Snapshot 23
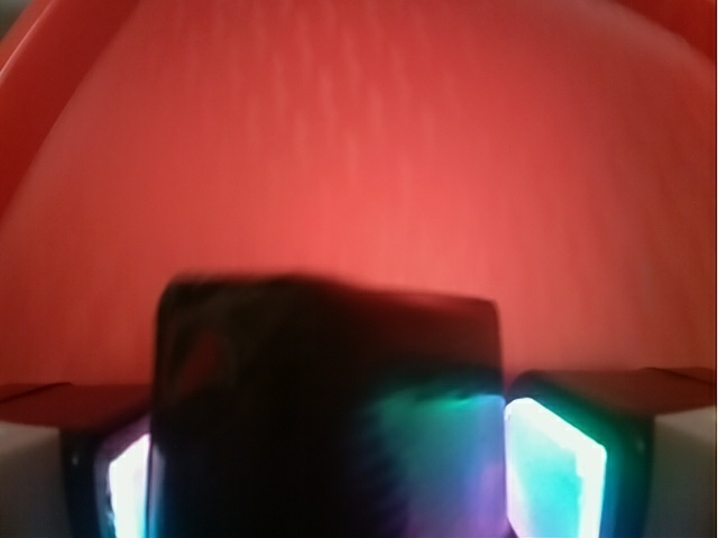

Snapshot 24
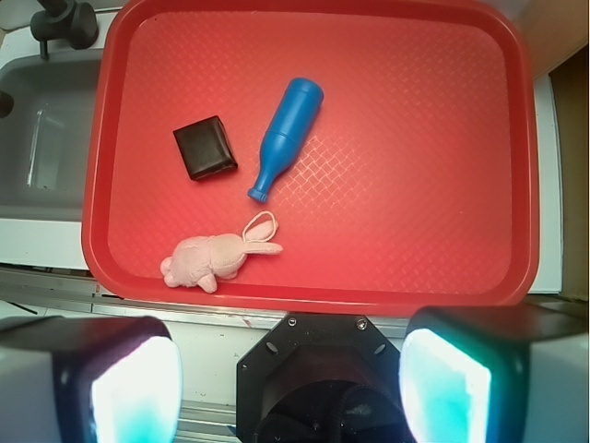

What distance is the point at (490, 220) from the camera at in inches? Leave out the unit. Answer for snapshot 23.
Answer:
3.5
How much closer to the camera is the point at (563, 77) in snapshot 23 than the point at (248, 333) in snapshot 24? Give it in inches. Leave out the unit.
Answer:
7.4
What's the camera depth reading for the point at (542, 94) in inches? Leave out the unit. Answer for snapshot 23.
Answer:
3.8
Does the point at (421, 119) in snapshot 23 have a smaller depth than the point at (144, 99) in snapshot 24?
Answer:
yes
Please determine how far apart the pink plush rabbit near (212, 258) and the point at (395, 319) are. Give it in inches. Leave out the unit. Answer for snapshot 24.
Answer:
6.8
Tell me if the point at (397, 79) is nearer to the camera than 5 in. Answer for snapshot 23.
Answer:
yes
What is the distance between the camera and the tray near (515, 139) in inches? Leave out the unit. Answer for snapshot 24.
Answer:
11.2
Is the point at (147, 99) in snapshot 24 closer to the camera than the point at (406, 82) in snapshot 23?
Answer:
no
